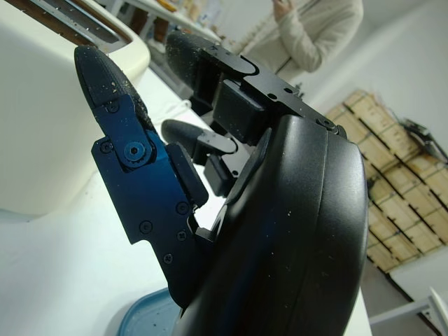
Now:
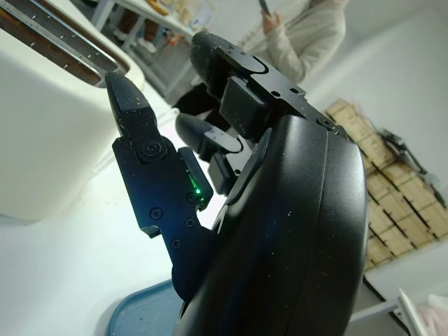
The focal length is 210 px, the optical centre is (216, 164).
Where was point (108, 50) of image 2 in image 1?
[109, 23]
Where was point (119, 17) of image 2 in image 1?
[129, 19]
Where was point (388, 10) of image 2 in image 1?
out of view
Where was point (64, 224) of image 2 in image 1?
[70, 220]
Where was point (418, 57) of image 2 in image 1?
[440, 41]
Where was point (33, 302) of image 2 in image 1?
[34, 305]
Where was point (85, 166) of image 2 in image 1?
[86, 152]
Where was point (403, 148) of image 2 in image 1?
[429, 138]
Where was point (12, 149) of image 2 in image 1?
[2, 132]
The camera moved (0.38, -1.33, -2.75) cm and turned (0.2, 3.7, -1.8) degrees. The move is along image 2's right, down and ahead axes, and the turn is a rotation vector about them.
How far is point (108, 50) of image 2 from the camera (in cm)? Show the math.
Same point in image 1: (109, 23)
Lens distortion: small
With the camera's turn undone = (109, 23) rotated by (-0.2, -3.7, 1.8) degrees = (96, 15)
Disparity in y = 15 - 50 = -35 px
Pixels from centre = 15 - 164 = -149 px
Depth = (focal length * move down - pixels from centre * move ahead) / disparity = (210 * (-1.33) - (-149) * (-2.75)) / (-35) = (-279.3 - 409.75) / (-35) = -689.05 / (-35) = 19.7 cm
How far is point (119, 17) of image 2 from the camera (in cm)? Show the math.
Same point in image 1: (129, 19)
Lens distortion: small
With the camera's turn undone = (129, 19) rotated by (-0.2, -3.7, 1.8) degrees = (118, 13)
Disparity in y = 13 - 17 = -4 px, too small to triangulate
Estimated depth ≈ 208.9 cm
